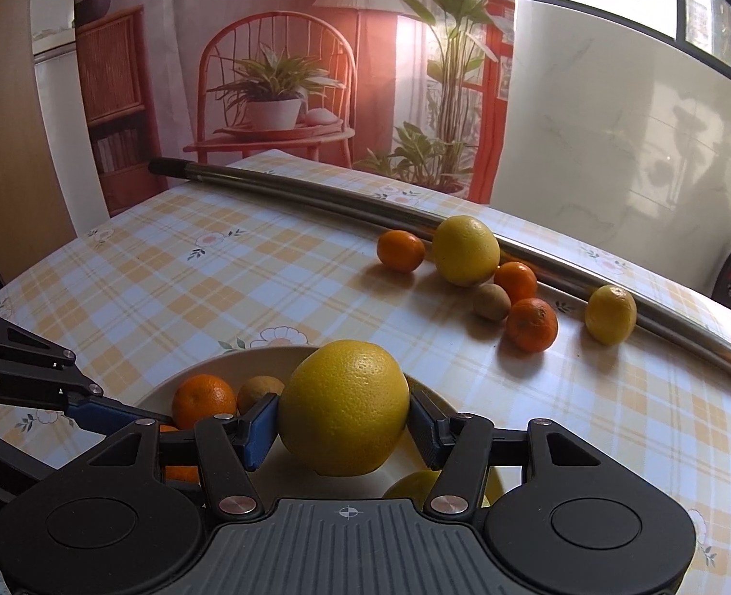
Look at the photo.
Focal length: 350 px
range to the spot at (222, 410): 15 cm
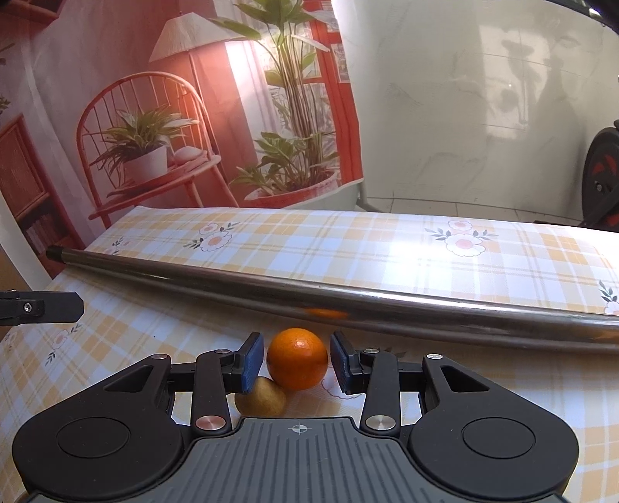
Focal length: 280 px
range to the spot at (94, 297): 31 cm
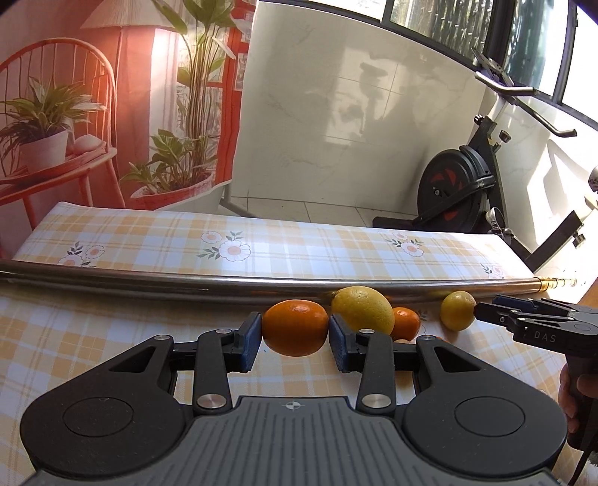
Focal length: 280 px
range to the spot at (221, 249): 32 cm
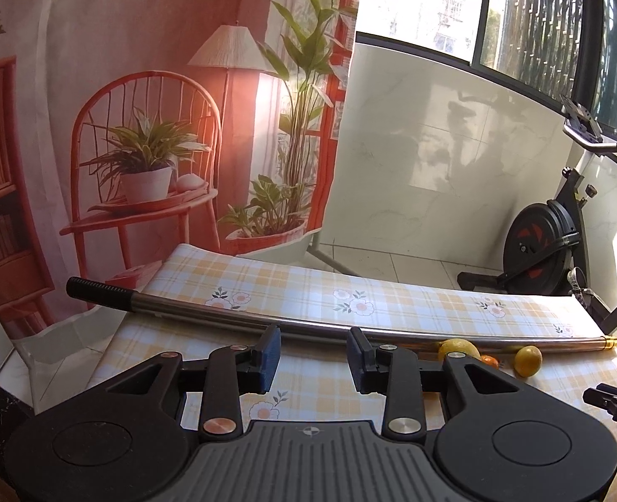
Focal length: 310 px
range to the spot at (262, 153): 88 cm
